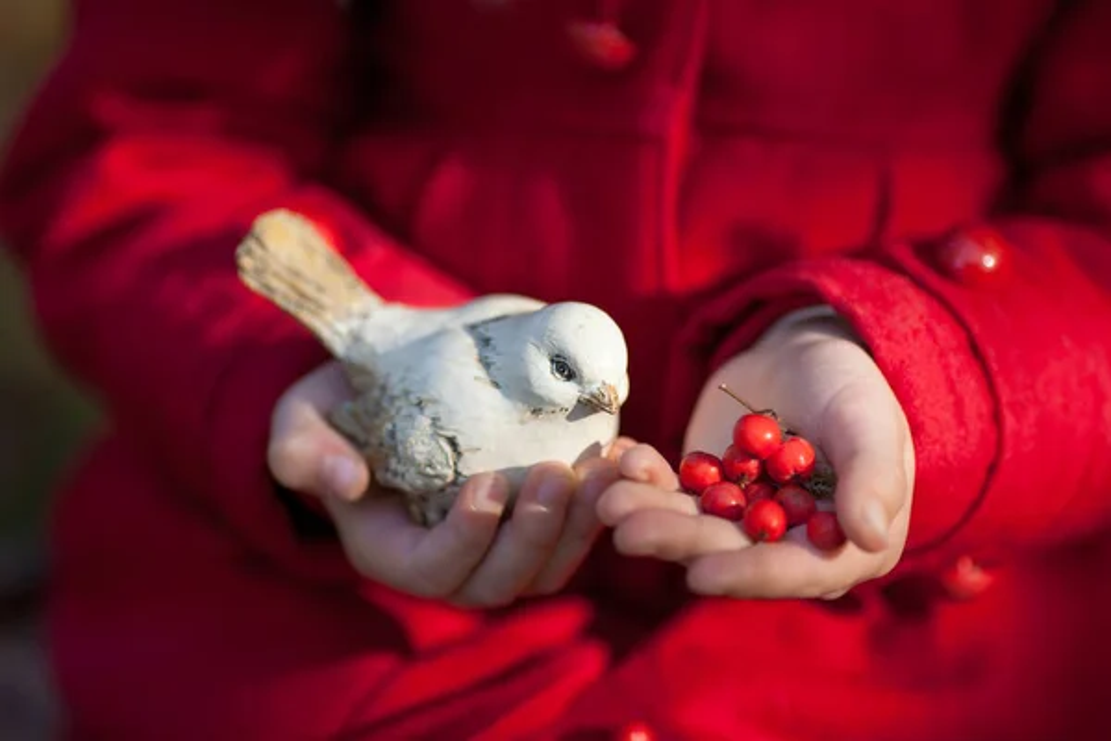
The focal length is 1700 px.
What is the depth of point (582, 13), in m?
0.516
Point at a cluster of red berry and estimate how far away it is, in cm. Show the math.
Pixel: (765, 482)
Opposite edges: (693, 451), (845, 538)
Apparent span = √((845 − 693)² + (538 − 451)²) = 175 px
Actual span ≈ 4.0 cm
Distance from the camera = focal length × actual span / apparent span = 1700 × 4.0 / 175 = 38.9 cm
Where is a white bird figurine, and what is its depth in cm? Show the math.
Pixel: (447, 369)
Opposite edges: (239, 273), (610, 439)
Apparent span = √((610 − 239)² + (439 − 273)²) = 406 px
Actual span ≈ 10.6 cm
Distance from the camera = focal length × actual span / apparent span = 1700 × 10.6 / 406 = 44.4 cm
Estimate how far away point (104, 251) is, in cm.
59.8
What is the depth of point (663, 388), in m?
0.488
